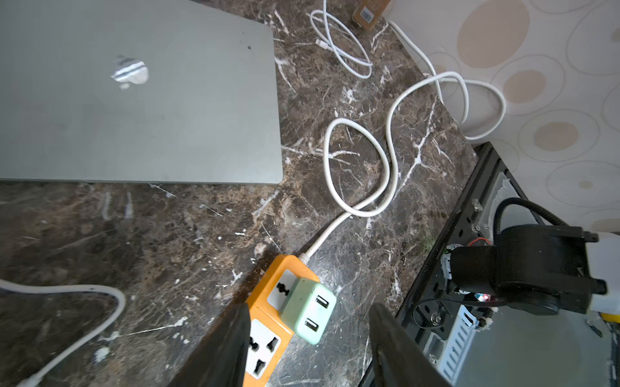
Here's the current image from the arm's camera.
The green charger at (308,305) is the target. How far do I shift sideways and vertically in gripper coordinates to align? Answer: right by 0.1 in, down by 2.6 in
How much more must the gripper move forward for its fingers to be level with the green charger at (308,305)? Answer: 2.2 in
